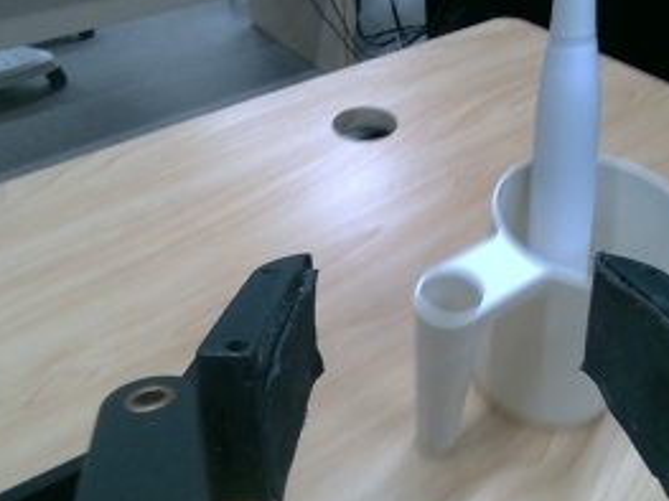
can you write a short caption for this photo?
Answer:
a dark gripper reaches toward a white cup-like holder with a tall white object in it on a light wood-look table.
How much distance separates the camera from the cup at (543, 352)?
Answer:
0.202 meters
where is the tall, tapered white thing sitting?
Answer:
it's standing inside the round white cup-like container on the table.
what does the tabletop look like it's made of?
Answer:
wood or wood-look laminate
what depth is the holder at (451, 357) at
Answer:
0.176 meters
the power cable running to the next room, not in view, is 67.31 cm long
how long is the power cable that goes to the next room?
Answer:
67.31 cm
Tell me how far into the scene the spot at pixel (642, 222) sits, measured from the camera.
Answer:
0.212 meters
